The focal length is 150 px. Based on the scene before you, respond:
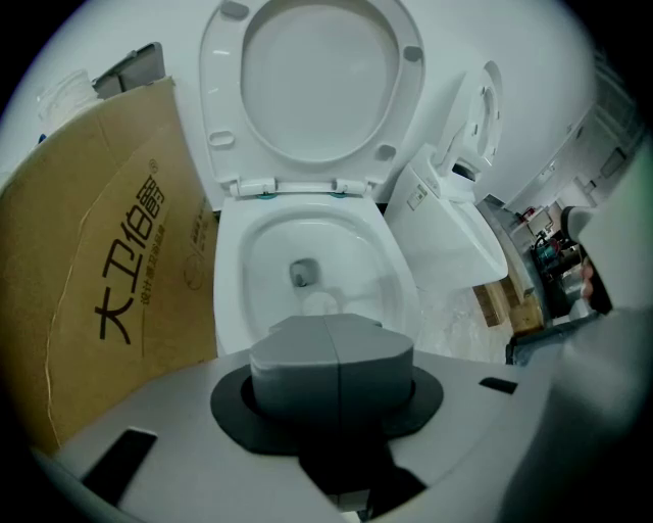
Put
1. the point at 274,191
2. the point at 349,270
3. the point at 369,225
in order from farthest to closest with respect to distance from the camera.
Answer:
the point at 349,270, the point at 369,225, the point at 274,191

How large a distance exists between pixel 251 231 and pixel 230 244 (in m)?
0.052

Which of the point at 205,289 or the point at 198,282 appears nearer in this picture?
the point at 198,282

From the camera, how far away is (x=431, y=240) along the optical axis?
0.564 metres

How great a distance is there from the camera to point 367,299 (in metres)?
0.339

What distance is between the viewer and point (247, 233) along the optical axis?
10.16 inches

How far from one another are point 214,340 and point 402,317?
0.585 m

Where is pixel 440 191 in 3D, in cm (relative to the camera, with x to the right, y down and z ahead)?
(41.2, -26.3, 46.2)

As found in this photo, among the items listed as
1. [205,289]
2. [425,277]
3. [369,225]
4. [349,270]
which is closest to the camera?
[369,225]

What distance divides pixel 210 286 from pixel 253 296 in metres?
0.394

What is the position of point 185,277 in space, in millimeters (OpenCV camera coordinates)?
(-397, 39, 339)

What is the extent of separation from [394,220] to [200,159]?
870 mm

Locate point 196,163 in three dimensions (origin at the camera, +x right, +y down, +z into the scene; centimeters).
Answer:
(-47.0, -35.6, 39.5)

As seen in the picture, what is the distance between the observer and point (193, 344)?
1.009 feet

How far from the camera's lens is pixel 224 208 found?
10.41 inches

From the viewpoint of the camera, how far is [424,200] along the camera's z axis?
52.4 centimetres

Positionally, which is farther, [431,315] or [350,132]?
[431,315]

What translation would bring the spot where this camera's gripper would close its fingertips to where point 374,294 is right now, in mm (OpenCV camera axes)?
(96, 16, 217)

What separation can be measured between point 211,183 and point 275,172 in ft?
1.483

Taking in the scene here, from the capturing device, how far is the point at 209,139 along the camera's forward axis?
16.2 centimetres

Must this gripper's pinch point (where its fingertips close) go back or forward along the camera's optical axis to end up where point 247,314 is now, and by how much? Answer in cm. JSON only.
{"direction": "forward", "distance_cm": 9.3}

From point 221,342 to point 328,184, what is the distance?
1.131ft

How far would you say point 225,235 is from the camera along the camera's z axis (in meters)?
0.238

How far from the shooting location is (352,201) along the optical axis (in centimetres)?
35.1

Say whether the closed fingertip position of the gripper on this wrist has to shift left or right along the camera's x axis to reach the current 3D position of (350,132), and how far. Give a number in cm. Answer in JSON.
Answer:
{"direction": "right", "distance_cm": 3.3}

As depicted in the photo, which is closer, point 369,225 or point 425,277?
point 369,225

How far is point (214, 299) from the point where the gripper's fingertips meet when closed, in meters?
0.184
